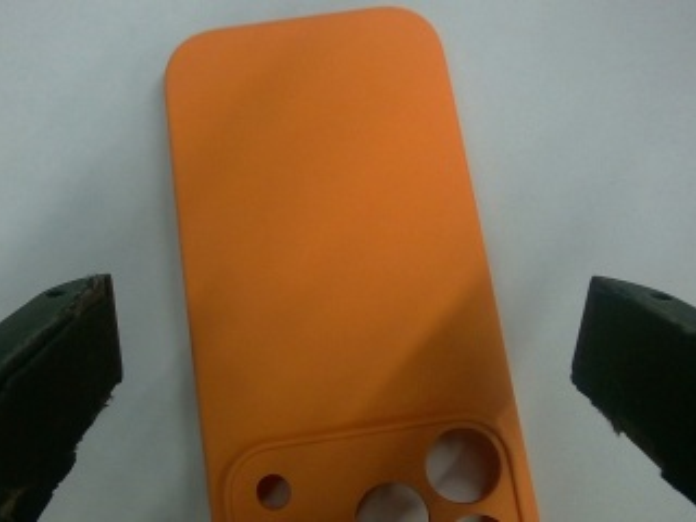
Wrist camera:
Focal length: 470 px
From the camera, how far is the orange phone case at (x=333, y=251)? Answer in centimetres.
about 11.7 centimetres
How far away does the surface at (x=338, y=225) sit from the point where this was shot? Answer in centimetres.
about 11.8 centimetres
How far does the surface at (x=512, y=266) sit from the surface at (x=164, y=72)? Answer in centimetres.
about 11.3 centimetres
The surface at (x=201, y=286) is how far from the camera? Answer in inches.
about 4.5 inches
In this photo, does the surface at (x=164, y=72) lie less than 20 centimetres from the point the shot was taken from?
yes
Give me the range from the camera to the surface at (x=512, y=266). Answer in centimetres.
about 13.3 centimetres
